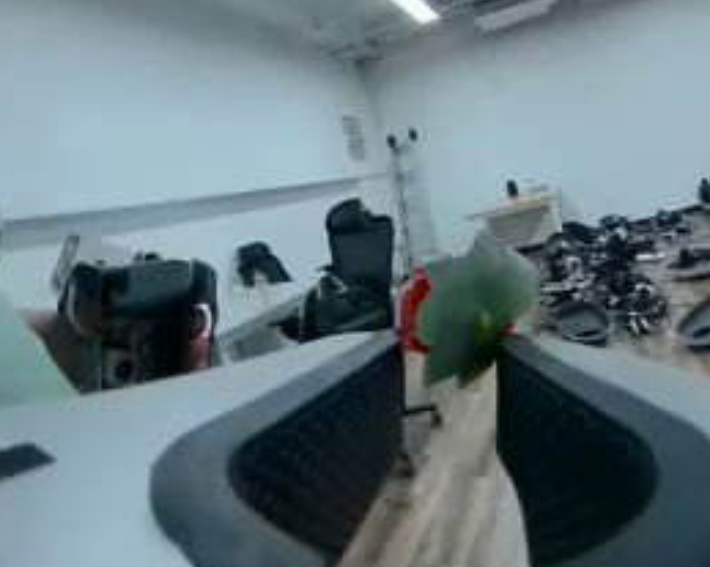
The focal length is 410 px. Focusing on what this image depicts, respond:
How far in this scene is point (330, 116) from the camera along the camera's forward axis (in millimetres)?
4450

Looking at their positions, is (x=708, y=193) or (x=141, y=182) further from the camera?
(x=708, y=193)

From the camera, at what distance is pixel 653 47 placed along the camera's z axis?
325.4 centimetres

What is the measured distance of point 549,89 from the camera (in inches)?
159.02

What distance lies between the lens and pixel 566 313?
8.296 ft

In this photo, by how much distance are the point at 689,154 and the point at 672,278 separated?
2154 mm

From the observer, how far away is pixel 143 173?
8.624ft

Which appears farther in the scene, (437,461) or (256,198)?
(256,198)

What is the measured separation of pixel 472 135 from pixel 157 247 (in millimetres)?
3699

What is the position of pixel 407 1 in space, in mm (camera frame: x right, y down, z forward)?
(363, -2369, 2950)

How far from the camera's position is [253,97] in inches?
135.98

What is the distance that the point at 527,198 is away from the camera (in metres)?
4.161

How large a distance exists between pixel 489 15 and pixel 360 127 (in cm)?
213.9

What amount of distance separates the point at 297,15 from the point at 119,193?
2.273 metres

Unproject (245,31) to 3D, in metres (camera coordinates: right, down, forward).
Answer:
(-1.110, -2.190, 3.329)

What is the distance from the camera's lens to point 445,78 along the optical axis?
15.308ft

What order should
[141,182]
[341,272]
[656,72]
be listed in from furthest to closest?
[656,72]
[141,182]
[341,272]

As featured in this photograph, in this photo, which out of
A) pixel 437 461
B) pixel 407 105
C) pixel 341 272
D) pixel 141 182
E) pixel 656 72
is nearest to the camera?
pixel 437 461

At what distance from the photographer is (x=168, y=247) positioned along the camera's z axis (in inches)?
111.19

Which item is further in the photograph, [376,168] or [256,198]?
[376,168]

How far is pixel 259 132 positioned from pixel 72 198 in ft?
5.696

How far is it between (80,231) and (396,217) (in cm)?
389.9

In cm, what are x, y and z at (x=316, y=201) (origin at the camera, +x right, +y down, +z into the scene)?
(-40.1, -80.9, 422.2)
